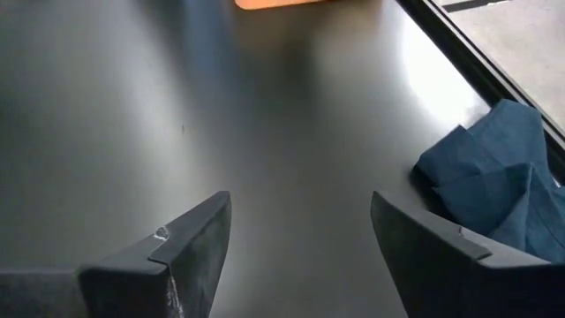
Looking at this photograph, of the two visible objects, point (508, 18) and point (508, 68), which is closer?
point (508, 68)

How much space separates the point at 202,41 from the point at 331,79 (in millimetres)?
173

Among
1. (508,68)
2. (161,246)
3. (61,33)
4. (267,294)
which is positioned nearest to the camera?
(161,246)

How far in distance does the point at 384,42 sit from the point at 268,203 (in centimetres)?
27.8

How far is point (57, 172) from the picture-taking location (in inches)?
10.69

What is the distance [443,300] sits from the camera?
0.222 feet

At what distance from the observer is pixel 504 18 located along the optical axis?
6.000 ft

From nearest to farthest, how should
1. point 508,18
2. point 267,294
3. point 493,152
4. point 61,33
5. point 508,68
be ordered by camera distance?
1. point 267,294
2. point 493,152
3. point 61,33
4. point 508,68
5. point 508,18

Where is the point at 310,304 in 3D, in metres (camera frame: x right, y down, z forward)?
(0.024, 0.122, 0.235)

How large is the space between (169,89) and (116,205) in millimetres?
140

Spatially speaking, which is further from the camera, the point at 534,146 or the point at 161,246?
the point at 534,146

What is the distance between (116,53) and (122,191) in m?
0.19

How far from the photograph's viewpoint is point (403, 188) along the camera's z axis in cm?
28.9

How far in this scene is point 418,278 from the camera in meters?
0.08

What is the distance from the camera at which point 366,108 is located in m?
0.33

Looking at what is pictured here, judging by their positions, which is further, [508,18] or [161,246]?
[508,18]

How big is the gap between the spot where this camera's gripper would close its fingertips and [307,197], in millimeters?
171

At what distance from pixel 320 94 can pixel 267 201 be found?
14.5 cm

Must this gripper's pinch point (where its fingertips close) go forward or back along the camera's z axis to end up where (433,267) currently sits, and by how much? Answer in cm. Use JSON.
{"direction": "back", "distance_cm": 3.8}

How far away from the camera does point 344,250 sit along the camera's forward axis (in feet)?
0.84

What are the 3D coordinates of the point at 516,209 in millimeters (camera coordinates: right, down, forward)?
(180, 41, 216)

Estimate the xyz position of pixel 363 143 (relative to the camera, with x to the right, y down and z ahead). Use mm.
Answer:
(89, -14, 311)

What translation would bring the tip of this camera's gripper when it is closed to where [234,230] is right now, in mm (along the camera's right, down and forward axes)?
(-53, 48, 149)

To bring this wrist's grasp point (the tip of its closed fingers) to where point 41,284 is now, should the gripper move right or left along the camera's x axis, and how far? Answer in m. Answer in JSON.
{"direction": "left", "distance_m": 0.038}

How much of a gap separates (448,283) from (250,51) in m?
0.35

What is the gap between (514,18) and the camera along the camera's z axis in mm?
1841

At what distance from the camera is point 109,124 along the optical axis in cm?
30.0
